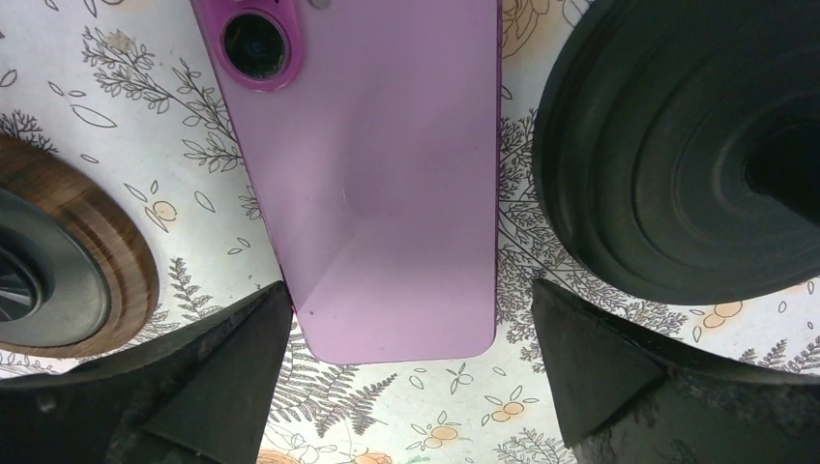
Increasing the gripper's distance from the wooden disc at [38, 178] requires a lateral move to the right.
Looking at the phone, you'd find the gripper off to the right in this shot.
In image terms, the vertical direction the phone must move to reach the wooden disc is down.
